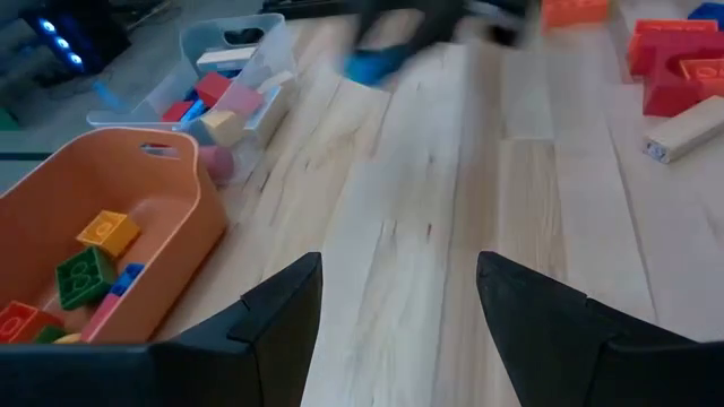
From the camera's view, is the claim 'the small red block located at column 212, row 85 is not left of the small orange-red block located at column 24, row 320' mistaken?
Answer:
no
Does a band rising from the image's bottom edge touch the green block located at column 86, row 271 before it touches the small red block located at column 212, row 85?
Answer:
yes
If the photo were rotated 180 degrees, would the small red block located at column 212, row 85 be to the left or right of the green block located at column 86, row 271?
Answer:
left
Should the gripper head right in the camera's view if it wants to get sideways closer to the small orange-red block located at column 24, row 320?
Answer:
no
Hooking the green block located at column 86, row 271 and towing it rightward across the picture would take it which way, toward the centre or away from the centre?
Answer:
toward the centre
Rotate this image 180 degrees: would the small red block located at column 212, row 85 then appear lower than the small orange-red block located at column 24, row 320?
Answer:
yes
